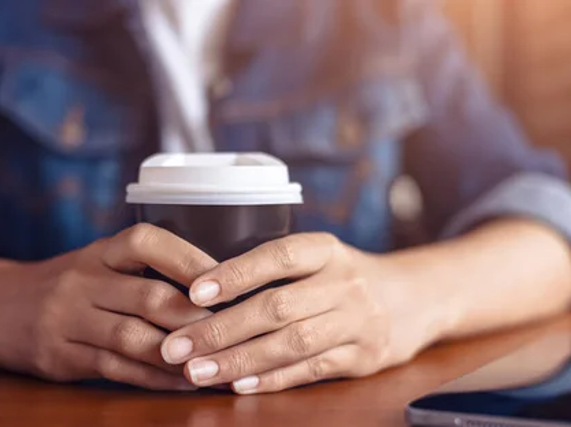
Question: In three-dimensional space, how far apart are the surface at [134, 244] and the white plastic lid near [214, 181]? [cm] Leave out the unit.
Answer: 5.6

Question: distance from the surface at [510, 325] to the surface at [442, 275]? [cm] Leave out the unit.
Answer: 9.1

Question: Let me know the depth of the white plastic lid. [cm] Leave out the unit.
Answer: 70.7

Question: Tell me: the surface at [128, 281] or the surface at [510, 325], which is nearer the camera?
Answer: surface at [128, 281]

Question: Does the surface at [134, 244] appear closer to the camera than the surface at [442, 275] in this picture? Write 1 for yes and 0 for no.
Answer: 1

